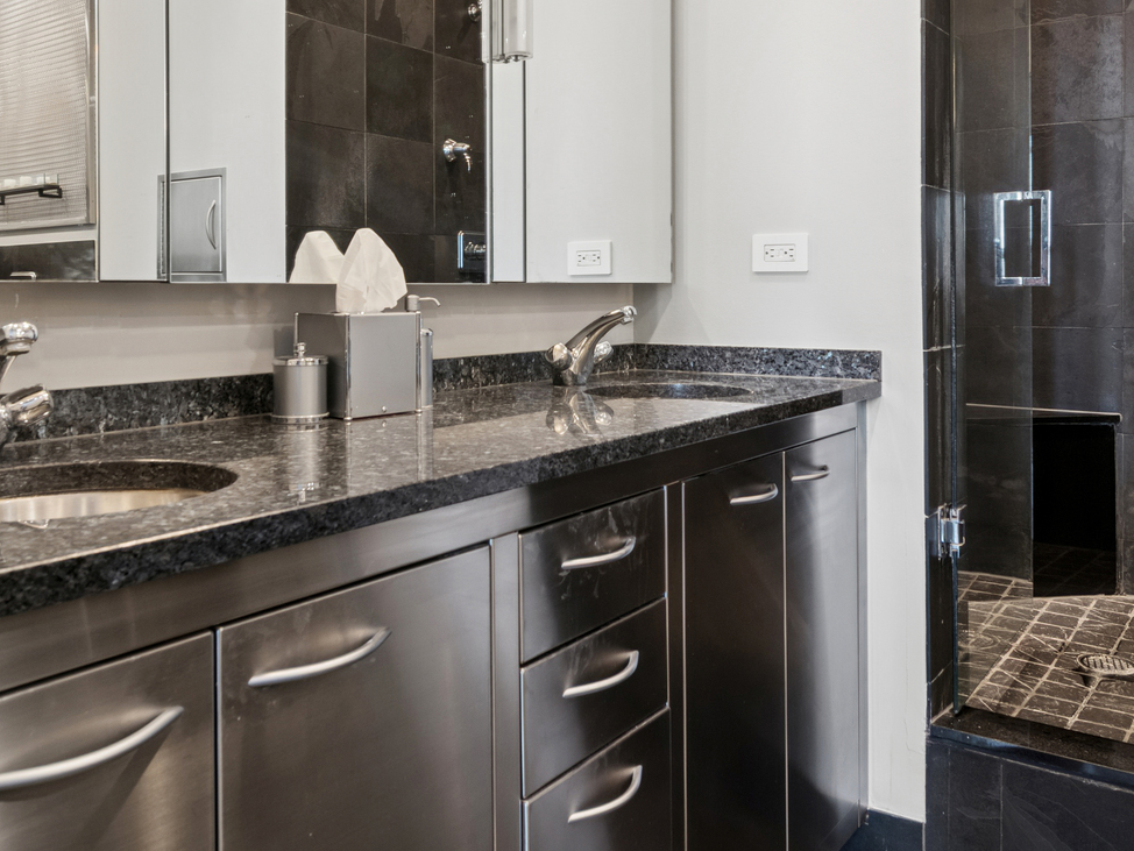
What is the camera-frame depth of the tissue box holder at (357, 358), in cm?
137.1
